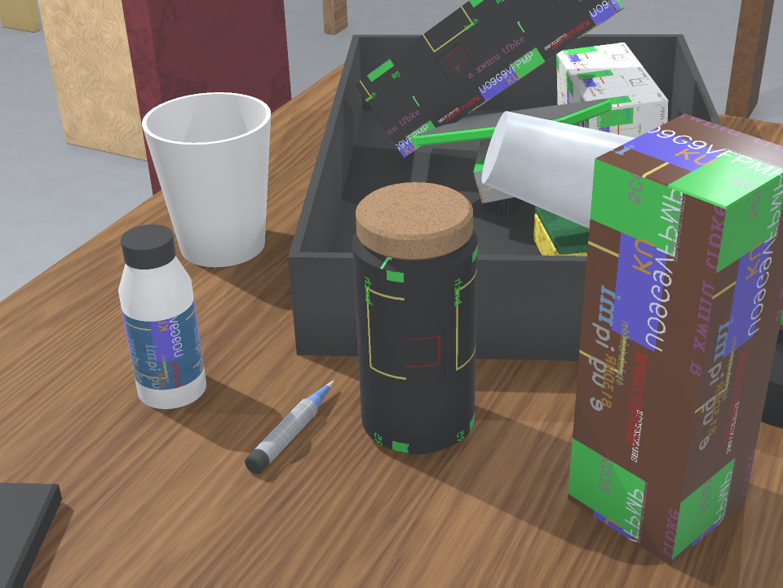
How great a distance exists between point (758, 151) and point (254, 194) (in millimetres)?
404

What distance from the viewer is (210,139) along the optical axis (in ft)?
2.765

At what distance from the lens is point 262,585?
0.559 m

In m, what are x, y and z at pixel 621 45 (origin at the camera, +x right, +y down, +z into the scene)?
(0.200, -0.216, 0.958)

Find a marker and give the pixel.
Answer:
(285, 431)

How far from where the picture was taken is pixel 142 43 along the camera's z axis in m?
1.967

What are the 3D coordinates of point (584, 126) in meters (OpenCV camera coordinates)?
(0.154, -0.134, 0.883)

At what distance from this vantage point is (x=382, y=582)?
1.834ft

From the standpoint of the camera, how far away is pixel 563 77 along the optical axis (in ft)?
3.109

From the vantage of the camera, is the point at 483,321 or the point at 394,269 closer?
the point at 394,269

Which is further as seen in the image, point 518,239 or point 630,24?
point 630,24

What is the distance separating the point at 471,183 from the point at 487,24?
0.435ft

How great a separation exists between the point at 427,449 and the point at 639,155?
22.3 cm

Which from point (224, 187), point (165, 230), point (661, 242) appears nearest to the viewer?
point (661, 242)

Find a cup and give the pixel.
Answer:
[213, 173]

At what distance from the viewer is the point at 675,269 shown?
0.483 metres

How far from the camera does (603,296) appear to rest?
20.59 inches

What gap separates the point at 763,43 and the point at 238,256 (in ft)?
7.932

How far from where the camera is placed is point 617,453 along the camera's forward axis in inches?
22.03
